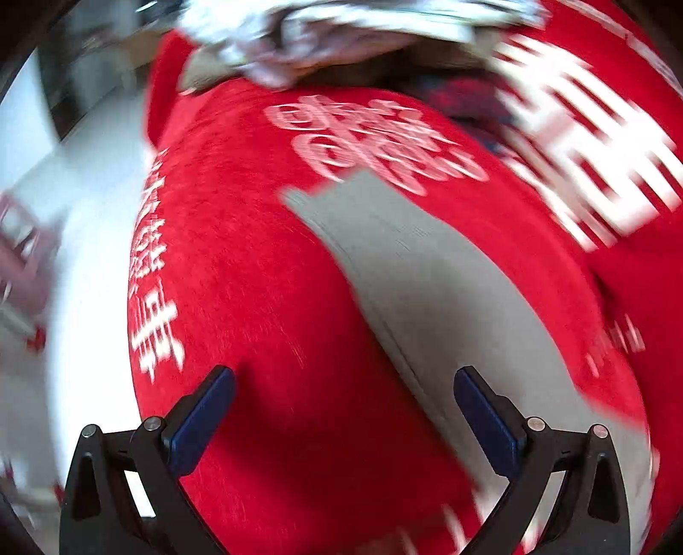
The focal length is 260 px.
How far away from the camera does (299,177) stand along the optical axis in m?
0.17

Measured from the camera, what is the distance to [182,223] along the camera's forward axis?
0.481ft

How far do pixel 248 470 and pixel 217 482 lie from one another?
1.7 cm

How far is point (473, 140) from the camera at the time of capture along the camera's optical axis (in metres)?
0.25

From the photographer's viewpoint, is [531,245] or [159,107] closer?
[531,245]

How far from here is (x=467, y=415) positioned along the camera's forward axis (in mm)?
89

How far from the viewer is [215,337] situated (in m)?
0.11

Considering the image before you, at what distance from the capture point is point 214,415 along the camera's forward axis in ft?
0.27

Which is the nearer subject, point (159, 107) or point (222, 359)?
point (222, 359)

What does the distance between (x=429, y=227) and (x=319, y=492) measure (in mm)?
164

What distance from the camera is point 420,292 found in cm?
14.1

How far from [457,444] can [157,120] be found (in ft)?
1.88

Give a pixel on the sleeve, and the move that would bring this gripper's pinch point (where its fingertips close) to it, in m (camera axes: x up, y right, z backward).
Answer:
(431, 273), offset (0.045, 0.051, -0.017)

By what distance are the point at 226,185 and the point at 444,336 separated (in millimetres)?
170

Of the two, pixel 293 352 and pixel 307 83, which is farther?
pixel 307 83

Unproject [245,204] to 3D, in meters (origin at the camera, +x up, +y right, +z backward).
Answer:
(0.055, -0.062, -0.153)

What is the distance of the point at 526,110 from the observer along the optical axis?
255mm

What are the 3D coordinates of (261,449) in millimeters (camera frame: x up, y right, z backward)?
(-68, -35, -94)
